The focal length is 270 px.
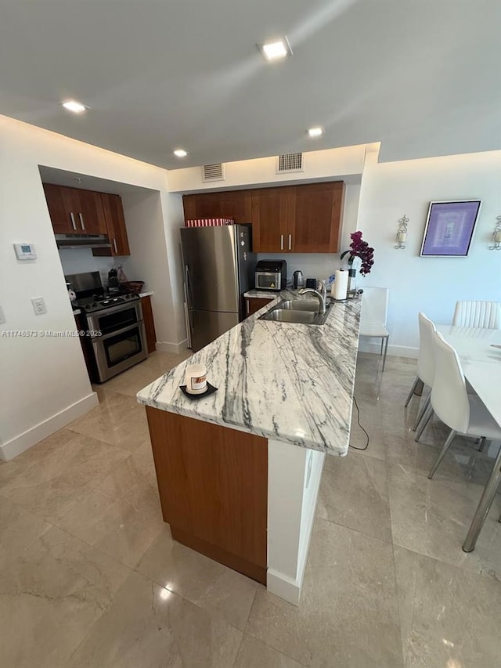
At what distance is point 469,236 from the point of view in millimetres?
2971

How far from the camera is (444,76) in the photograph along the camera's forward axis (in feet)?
4.59

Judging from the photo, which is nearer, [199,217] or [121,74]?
[121,74]

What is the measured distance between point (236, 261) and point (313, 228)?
95 cm

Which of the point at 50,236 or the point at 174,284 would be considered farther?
the point at 174,284

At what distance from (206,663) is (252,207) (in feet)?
11.7

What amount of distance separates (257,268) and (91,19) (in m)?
2.57

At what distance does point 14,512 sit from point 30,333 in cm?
122

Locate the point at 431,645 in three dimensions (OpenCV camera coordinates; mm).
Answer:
(713, 1225, 1058)

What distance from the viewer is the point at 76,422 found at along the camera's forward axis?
8.04 ft

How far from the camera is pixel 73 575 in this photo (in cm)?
130

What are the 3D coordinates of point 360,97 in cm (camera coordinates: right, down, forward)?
(66, -141, 161)

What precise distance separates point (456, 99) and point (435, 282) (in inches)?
81.3

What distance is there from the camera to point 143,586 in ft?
4.11

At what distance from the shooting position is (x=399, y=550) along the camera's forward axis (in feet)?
4.53

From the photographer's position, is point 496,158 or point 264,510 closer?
point 264,510

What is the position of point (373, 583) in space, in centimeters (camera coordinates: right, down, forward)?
(57, 116, 125)

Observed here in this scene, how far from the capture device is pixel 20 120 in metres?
1.85

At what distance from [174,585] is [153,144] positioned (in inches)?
119

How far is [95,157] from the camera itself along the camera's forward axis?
2479 mm

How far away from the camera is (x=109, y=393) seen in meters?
2.88

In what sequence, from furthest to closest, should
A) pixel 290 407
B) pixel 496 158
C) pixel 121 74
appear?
pixel 496 158 > pixel 121 74 > pixel 290 407

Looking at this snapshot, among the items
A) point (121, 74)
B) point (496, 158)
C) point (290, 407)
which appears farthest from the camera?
point (496, 158)
